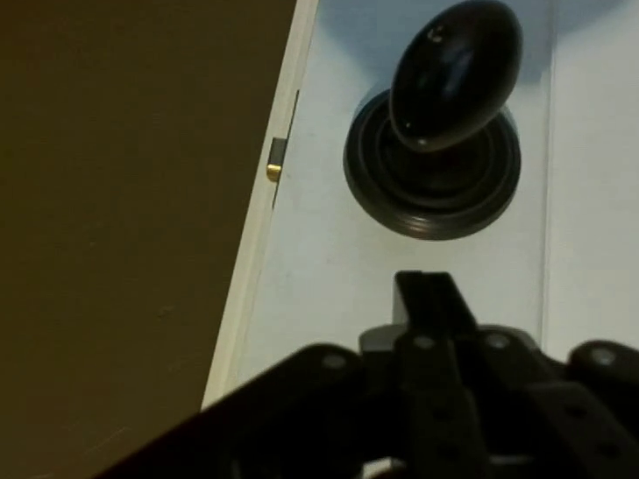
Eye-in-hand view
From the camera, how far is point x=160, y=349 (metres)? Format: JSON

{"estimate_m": 0.437}

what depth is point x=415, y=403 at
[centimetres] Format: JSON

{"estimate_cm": 10.0}

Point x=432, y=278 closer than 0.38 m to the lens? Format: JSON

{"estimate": true}

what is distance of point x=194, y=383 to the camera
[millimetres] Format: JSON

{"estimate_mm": 424}

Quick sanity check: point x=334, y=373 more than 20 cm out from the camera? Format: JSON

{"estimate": false}

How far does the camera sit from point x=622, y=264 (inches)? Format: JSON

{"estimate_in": 9.9}

